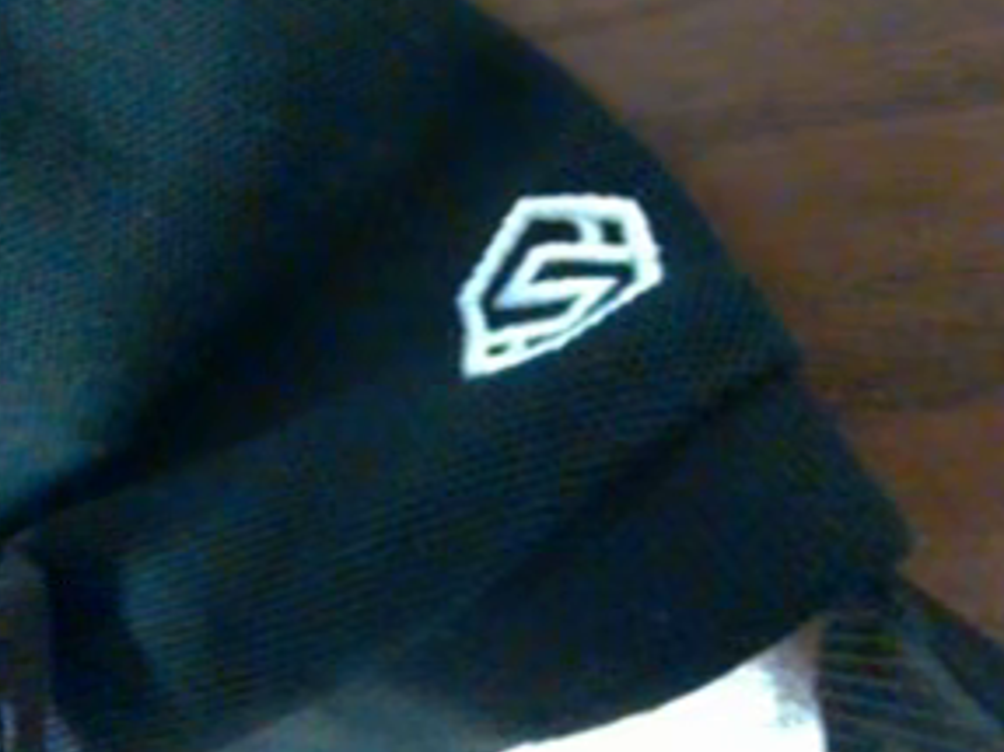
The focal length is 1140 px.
Prompt: What is the depth value of the white logo (centimeters)? Tell me briefly.
Response: It's 9.5 cm away.

Prompt: Could you tell me the width of the white logo (centimeters)? Tell me briefly.
Response: Approximately 1.7 cm.

